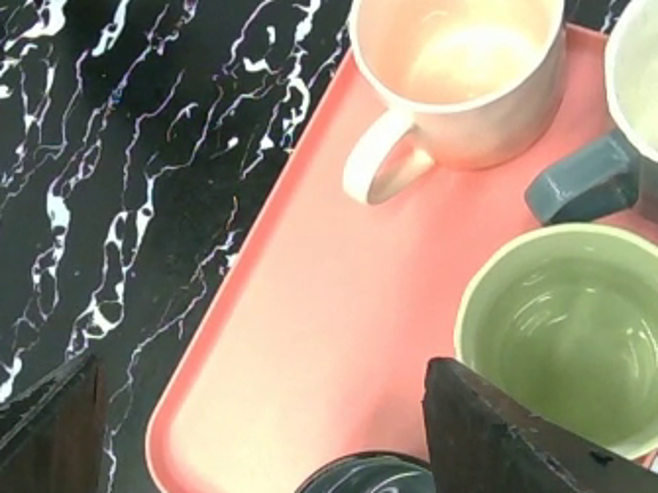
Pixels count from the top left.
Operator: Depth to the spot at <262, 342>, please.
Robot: Roughly 407 millimetres.
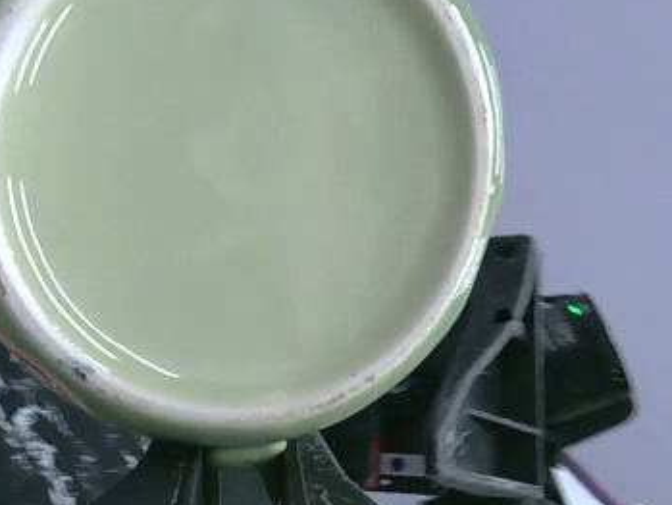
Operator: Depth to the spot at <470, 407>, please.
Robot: Roughly 258 millimetres.
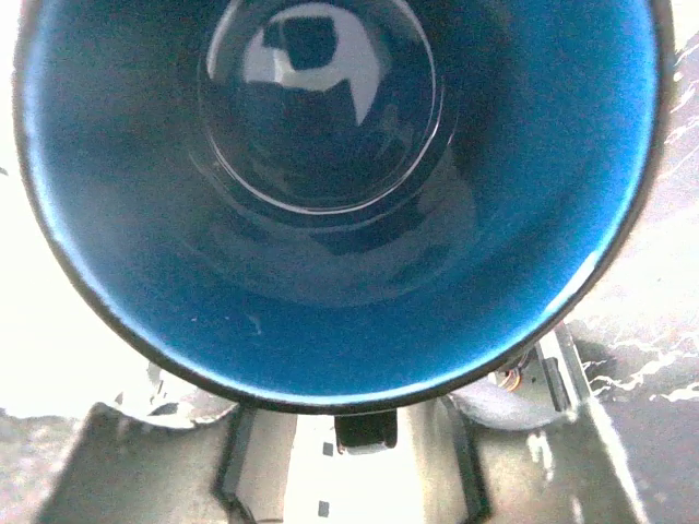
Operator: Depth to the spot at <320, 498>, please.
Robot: Roughly 802 millimetres.
